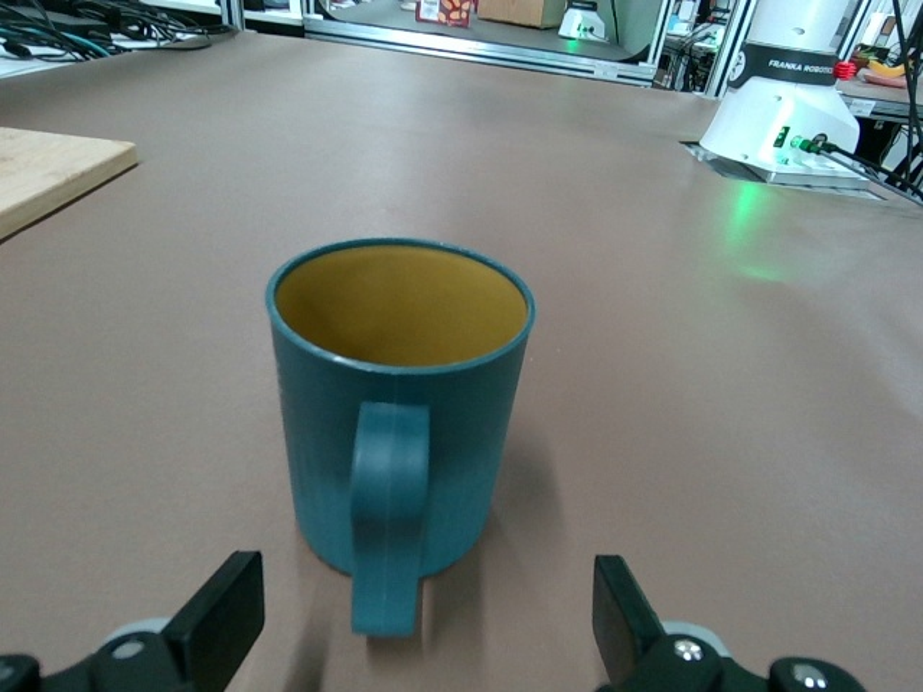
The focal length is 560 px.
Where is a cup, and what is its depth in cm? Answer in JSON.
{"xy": [401, 418], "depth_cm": 14.0}
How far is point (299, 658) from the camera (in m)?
0.168
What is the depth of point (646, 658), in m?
0.102
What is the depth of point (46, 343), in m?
0.279
